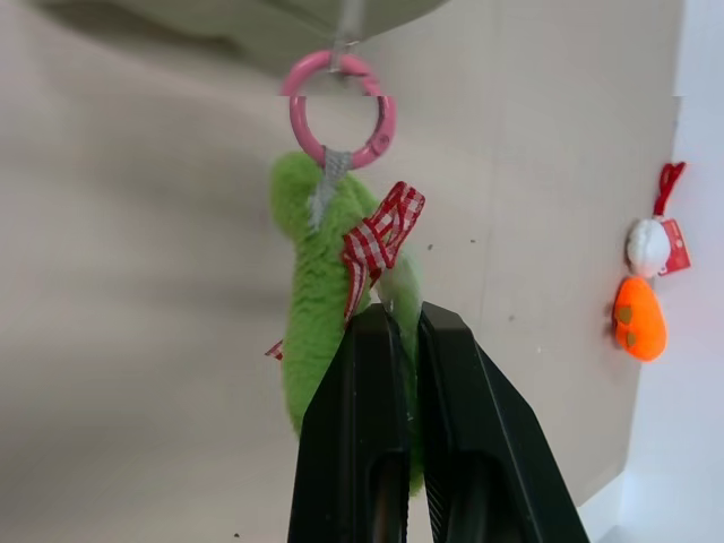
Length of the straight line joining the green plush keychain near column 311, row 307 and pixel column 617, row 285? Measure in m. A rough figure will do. 0.54
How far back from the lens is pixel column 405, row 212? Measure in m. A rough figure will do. 0.09
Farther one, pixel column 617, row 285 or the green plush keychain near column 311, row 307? pixel column 617, row 285
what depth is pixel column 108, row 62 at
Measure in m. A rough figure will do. 0.16
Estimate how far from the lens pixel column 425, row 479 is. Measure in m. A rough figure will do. 0.07
